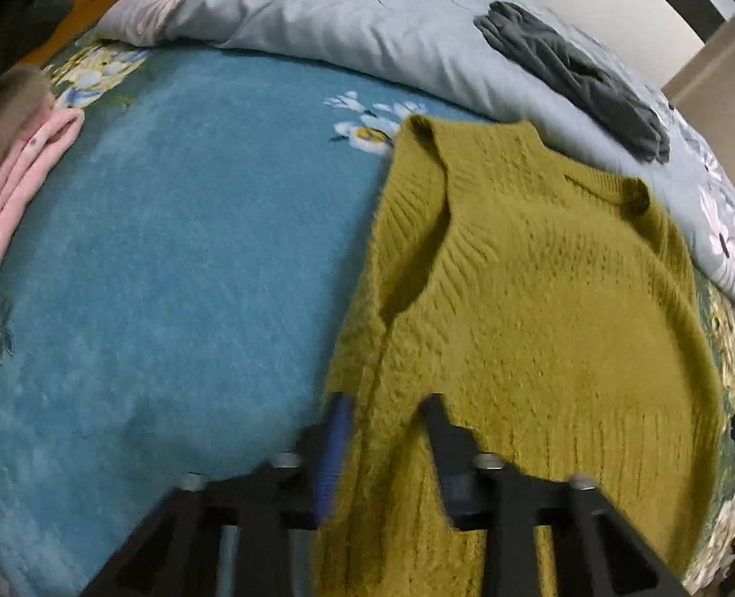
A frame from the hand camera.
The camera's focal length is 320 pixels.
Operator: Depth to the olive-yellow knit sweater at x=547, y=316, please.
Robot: 6.5 inches
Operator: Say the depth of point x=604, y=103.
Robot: 8.9 inches
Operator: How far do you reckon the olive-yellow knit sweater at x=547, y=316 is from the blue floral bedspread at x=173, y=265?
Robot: 8.9 inches
